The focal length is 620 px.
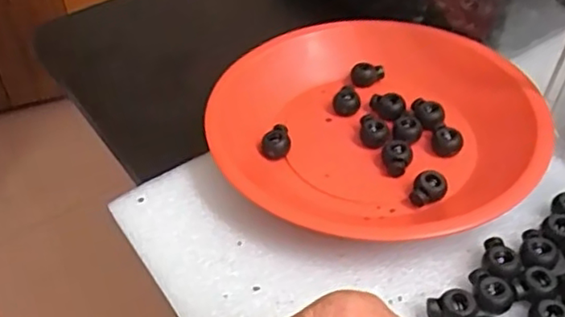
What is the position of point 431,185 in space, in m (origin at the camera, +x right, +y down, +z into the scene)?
(0.082, 0.015, 0.347)

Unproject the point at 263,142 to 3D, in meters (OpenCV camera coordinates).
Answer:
(-0.012, -0.010, 0.379)

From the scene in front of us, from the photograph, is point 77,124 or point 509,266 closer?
point 509,266

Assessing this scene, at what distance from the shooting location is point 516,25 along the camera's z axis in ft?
1.422

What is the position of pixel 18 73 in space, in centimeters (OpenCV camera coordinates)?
(-65.1, -21.0, 148.2)

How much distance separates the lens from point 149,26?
0.522 meters

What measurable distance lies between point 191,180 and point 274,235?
0.066m

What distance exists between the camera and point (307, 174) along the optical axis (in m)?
0.370

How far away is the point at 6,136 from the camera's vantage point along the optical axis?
60.50 inches

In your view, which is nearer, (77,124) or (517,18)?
(517,18)

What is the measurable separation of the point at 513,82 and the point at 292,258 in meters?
0.182

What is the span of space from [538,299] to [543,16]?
0.792 ft

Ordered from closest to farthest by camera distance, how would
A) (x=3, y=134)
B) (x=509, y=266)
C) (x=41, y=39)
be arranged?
1. (x=509, y=266)
2. (x=41, y=39)
3. (x=3, y=134)

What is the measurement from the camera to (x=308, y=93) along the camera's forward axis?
0.424 m

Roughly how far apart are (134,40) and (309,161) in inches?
8.82

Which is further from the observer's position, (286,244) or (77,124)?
(77,124)

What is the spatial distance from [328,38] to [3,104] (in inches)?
52.02

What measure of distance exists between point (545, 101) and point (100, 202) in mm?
1236

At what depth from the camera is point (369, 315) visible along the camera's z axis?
222 millimetres

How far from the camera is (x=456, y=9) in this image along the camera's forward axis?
460mm

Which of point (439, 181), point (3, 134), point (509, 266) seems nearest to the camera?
point (509, 266)

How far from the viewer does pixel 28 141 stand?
1.545m

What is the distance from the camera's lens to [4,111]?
155.4 centimetres
